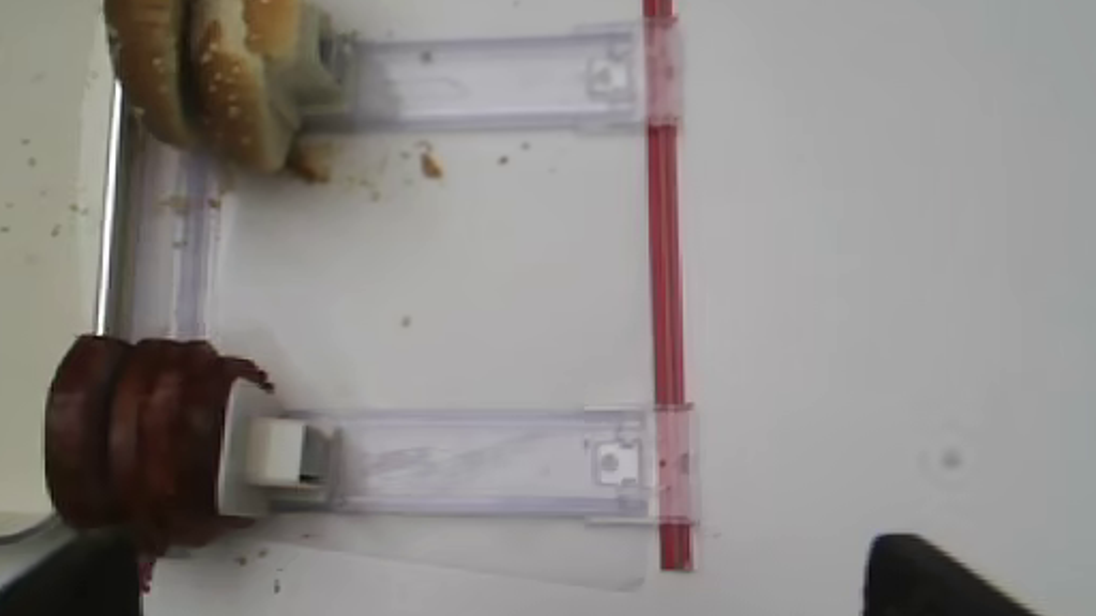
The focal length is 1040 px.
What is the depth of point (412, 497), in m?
0.340
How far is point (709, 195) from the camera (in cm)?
35.2
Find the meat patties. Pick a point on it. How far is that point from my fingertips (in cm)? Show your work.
Where the fingertips would meet: at (503, 613), depth ~ 11.9 cm
Meat patties: at (138, 437), depth ~ 28.8 cm
Forward = object depth - fingertip depth = 28.8 - 11.9 = 16.9 cm
Right of the fingertips ~ -10.1 cm
Down from the fingertips ~ -0.2 cm
Distance = sqrt(forward**2 + right**2 + down**2) = sqrt(16.9**2 + (-10.1)**2 + (-0.2)**2) = 19.7 cm
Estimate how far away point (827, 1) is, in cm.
36.3
